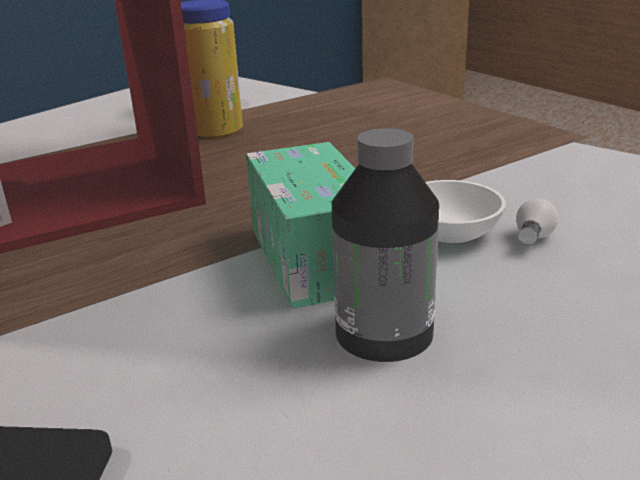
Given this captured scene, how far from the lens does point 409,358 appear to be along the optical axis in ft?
1.328

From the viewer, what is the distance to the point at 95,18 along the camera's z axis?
3130 mm

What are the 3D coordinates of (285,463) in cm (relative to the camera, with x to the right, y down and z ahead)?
(-1.7, 10.9, 33.6)

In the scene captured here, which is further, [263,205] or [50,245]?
[50,245]

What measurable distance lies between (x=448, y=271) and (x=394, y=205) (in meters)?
0.145

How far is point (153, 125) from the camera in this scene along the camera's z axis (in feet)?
2.213

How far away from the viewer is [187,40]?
27.98 inches

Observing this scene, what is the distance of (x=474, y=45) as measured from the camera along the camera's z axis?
13.991 feet

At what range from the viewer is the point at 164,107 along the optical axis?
620 mm

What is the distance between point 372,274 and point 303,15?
3.594 metres

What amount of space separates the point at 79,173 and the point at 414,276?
16.17 inches

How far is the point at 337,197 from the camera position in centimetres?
38.5

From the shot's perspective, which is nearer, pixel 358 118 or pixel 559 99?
pixel 358 118

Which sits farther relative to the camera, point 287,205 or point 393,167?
point 287,205

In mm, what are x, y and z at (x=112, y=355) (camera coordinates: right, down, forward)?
(-126, 70, 419)

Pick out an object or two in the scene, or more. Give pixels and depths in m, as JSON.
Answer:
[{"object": "bulb", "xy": [536, 220], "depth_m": 0.509}, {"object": "jar", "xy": [212, 68], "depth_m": 0.724}]

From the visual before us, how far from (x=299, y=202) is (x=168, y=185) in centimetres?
22.5

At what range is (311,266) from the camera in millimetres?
445
